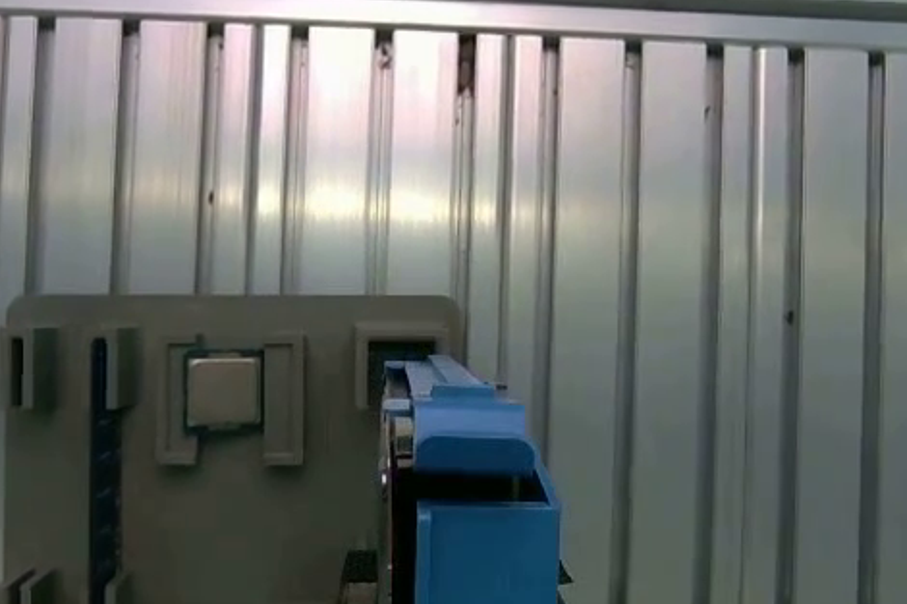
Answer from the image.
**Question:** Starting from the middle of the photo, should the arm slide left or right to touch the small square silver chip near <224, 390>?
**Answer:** left

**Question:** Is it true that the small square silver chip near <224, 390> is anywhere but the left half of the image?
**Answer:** no

